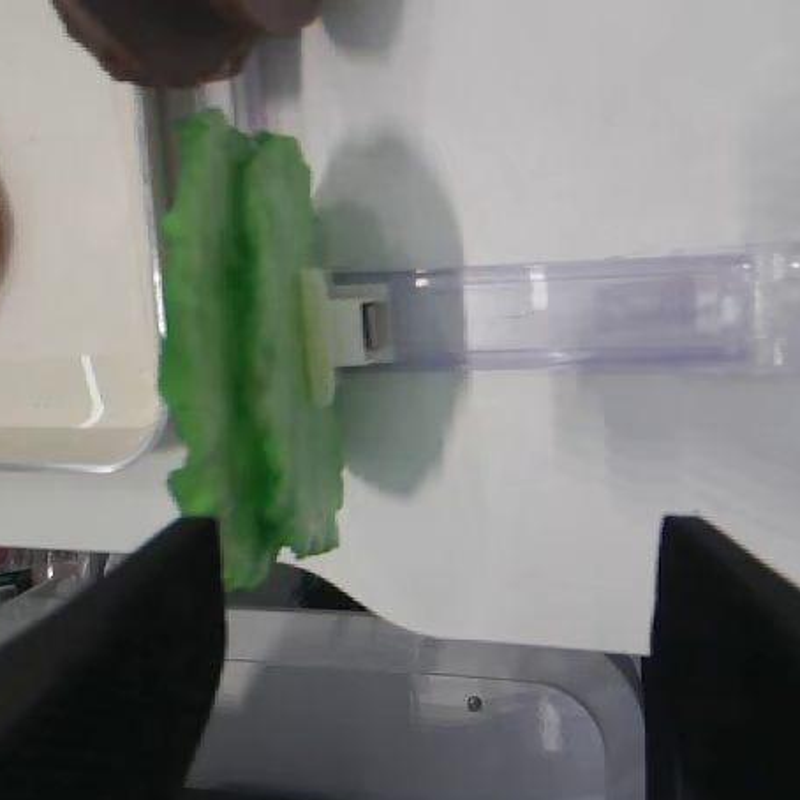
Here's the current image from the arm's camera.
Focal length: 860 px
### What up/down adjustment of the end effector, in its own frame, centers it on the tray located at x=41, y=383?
Down 4.5 centimeters

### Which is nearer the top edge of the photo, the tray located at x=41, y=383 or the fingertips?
The tray located at x=41, y=383

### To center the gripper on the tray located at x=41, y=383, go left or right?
Left

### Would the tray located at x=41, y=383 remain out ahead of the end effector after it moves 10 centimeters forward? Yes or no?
Yes

